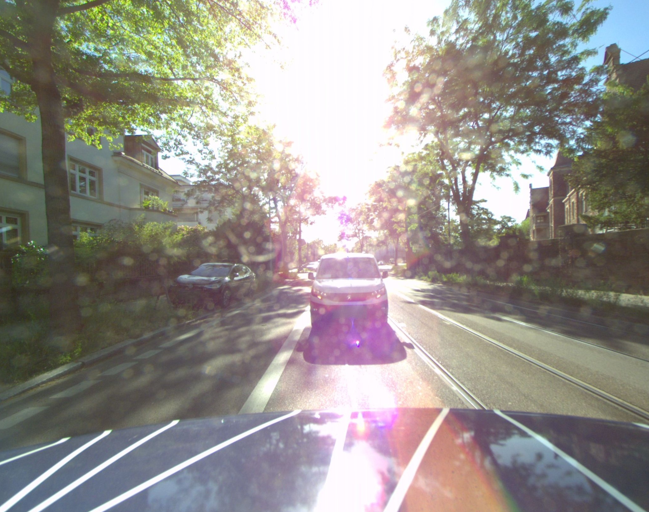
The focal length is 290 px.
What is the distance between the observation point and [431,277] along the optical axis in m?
19.9

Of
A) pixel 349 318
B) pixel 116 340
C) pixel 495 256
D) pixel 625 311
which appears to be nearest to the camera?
pixel 349 318

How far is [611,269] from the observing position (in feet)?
32.4

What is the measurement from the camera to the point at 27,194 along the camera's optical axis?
541 inches

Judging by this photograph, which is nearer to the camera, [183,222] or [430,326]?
[430,326]

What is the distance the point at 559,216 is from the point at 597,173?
1960 inches

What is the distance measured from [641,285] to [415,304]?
24.8 ft

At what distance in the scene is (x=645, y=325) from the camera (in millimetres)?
5774

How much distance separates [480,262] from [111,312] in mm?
20540

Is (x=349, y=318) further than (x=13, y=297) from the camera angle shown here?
No

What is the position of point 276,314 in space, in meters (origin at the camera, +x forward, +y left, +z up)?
(9.66, 1.53, -1.95)

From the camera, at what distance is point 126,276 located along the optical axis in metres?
13.0

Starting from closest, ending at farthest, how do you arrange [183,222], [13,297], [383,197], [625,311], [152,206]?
[625,311] → [13,297] → [152,206] → [383,197] → [183,222]

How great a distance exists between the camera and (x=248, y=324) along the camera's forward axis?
833 centimetres

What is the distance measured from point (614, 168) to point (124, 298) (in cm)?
2146

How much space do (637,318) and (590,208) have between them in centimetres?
1397

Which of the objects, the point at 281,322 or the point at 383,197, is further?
the point at 383,197

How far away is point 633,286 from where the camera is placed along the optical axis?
29.8 feet

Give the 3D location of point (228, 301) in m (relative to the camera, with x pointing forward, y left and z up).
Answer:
(10.83, 3.44, -1.69)

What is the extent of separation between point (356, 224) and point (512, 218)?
40.6 m

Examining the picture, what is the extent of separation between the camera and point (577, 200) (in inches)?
1544

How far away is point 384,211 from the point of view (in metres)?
43.5

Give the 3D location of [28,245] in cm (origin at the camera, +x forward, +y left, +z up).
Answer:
(1370, 1266, 44)
